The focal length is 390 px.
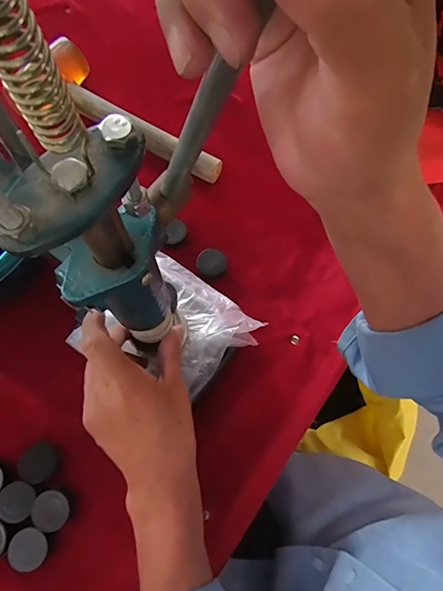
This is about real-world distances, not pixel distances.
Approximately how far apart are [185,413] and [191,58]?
9.62 inches

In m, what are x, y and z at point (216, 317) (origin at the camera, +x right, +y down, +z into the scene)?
(-0.005, 0.022, 0.382)

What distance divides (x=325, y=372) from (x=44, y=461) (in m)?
0.281

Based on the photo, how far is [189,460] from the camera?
0.954 ft

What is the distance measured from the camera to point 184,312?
15.18 inches

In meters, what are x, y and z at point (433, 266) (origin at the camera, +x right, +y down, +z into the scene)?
(0.110, -0.015, 0.201)

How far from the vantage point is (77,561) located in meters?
0.341

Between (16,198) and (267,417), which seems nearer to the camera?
(16,198)

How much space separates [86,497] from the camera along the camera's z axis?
0.360m

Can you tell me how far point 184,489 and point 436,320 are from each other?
208mm

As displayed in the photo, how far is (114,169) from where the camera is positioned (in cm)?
16.3

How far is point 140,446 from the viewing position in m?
0.279

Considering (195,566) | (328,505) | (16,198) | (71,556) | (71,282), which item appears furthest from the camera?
(328,505)

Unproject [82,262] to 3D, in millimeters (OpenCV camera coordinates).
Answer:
(-77, -18, 216)

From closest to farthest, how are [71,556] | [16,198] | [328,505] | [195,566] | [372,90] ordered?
[372,90] < [16,198] < [195,566] < [71,556] < [328,505]

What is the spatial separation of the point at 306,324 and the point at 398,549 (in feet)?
0.690

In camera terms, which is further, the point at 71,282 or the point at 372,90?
the point at 71,282

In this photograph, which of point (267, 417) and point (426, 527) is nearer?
point (426, 527)

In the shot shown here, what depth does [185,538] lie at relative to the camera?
10.99 inches

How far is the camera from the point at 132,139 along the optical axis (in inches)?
6.54

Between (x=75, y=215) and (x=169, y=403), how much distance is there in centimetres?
17.7

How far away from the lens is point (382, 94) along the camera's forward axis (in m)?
0.105
